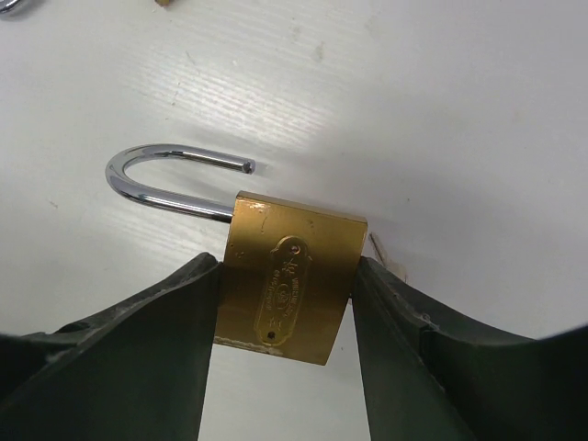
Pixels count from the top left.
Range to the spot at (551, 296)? Its depth is about 0.211 meters.
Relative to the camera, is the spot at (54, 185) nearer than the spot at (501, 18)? no
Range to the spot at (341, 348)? It's roughly 0.224 meters from the lens.
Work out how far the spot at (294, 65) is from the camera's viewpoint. Roughly 0.197 meters from the viewpoint.
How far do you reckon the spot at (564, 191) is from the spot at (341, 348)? Close to 0.157 meters.
